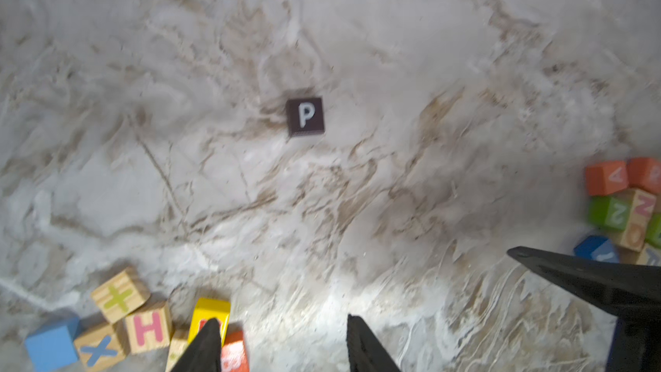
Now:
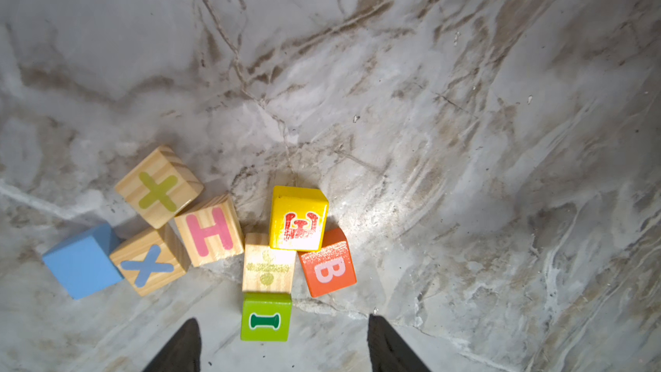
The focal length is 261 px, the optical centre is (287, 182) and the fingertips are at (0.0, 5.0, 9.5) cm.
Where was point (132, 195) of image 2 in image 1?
[101, 299]
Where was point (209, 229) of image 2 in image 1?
[148, 326]
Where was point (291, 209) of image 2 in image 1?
[204, 317]
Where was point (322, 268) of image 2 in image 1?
[225, 361]
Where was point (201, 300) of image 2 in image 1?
out of view
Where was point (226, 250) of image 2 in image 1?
[157, 342]
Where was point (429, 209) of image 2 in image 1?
[306, 321]
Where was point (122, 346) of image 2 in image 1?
out of view
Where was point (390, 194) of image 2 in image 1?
[278, 308]
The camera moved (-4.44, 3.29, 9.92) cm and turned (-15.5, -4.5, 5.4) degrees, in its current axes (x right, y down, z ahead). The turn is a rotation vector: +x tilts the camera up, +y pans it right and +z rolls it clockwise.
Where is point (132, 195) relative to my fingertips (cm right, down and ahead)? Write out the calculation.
Match in image 1: (101, 299)
Lens distortion: small, but non-square pixels can throw off triangulation
Estimated depth: about 12.9 cm
Right of the camera = (x - centre x) * depth / focal length = (132 - 287) * 12.9 / 261 = -7.7 cm
Down from the camera = (y - centre y) * depth / focal length = (195 - 182) * 12.9 / 261 = 0.6 cm
Offset = (right, down, depth) - fingertips = (-7.7, 0.6, 12.9) - (0.0, 5.0, 9.5) = (-7.7, -4.4, 3.4) cm
Between the fingers? no
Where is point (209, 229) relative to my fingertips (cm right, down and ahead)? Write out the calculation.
Match in image 1: (148, 326)
Lens distortion: small, but non-square pixels can throw off triangulation
Estimated depth: about 13.8 cm
Right of the camera: about -4.1 cm
Down from the camera: about 2.3 cm
Offset = (right, down, depth) - fingertips = (-4.1, 2.3, 13.8) - (0.0, 5.0, 9.5) = (-4.1, -2.7, 4.3) cm
Between the fingers? no
